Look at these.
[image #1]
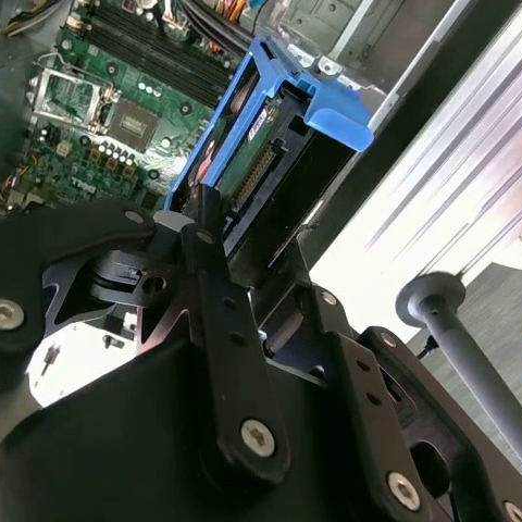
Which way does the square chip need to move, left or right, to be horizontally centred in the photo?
right
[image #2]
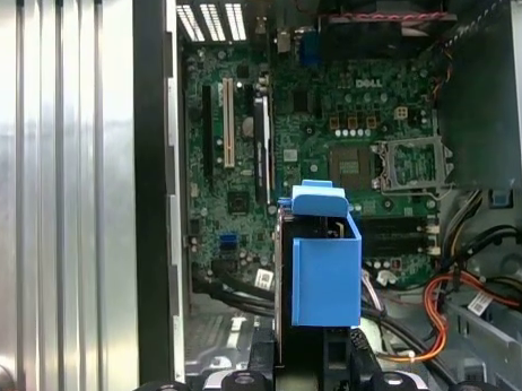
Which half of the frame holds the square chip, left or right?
right
